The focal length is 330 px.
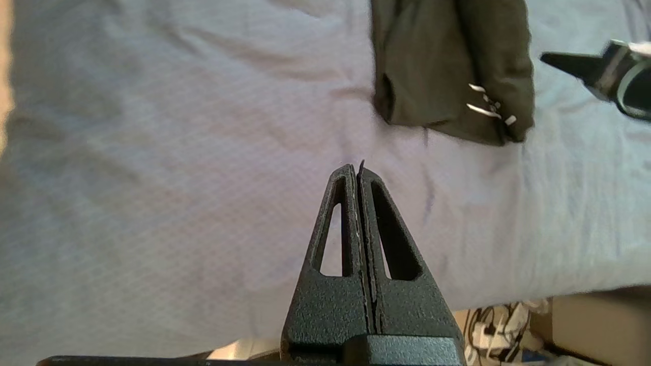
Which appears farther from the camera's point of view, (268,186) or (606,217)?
(606,217)

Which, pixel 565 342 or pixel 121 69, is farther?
pixel 565 342

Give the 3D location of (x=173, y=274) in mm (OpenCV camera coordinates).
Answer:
(-117, 69, 254)

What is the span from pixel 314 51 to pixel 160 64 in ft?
0.44

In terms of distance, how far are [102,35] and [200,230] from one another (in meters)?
0.15

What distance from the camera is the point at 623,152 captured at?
643 mm

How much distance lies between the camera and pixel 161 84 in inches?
9.50

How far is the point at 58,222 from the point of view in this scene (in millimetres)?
225

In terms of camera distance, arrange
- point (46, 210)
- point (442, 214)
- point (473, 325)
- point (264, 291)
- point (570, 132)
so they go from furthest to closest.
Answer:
point (473, 325), point (570, 132), point (442, 214), point (264, 291), point (46, 210)

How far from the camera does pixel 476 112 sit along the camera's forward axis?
42.4 cm

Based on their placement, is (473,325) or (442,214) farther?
(473,325)

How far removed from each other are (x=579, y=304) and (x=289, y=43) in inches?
58.32

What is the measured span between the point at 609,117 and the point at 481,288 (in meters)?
0.46

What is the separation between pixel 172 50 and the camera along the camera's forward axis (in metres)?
0.24

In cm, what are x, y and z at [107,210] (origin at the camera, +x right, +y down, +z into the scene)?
(-15.3, 1.7, 23.1)

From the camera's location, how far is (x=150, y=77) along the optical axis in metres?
0.24

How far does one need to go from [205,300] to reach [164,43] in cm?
20.3

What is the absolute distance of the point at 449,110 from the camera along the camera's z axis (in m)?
0.40

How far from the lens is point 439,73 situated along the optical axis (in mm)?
387

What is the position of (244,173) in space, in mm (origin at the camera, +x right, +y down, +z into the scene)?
(-66, -11, 273)

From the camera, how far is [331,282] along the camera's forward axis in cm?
8.4

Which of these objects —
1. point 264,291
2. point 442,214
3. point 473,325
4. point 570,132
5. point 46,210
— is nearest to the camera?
point 46,210

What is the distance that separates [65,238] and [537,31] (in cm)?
64.6
